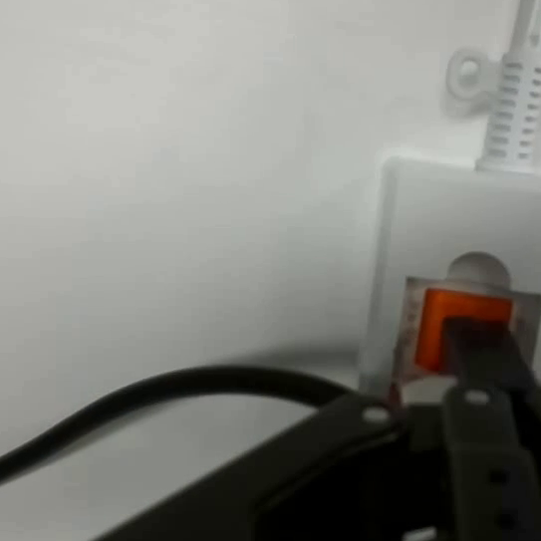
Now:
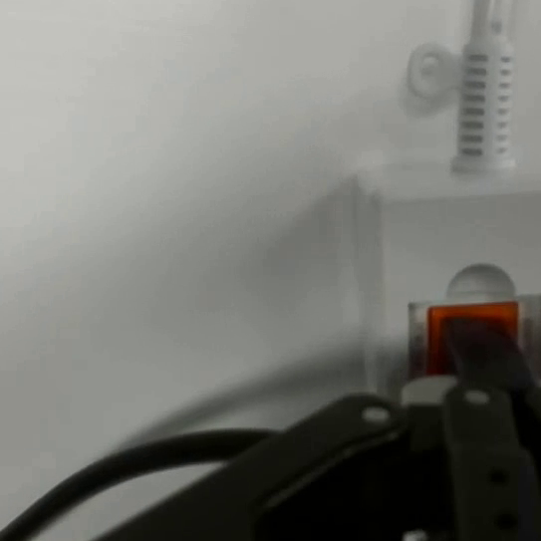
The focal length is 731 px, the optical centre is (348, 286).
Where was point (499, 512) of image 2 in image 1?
on the gripper
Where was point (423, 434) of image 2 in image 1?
on the gripper
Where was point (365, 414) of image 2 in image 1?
on the gripper
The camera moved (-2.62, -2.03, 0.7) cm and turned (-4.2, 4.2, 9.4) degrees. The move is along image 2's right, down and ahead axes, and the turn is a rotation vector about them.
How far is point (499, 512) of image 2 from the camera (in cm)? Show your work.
In image 1: it moves with the camera, so can't triangulate
Estimated depth ≈ 9.1 cm
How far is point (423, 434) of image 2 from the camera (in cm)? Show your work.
In image 1: it moves with the camera, so can't triangulate
Estimated depth ≈ 12.6 cm
